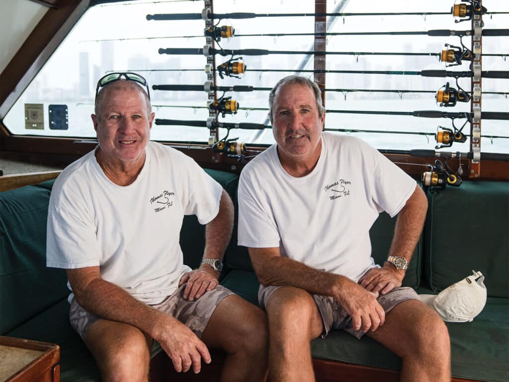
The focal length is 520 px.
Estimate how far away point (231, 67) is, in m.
3.029
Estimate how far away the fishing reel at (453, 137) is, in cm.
277.0
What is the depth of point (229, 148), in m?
3.074
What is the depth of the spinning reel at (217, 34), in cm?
305.9
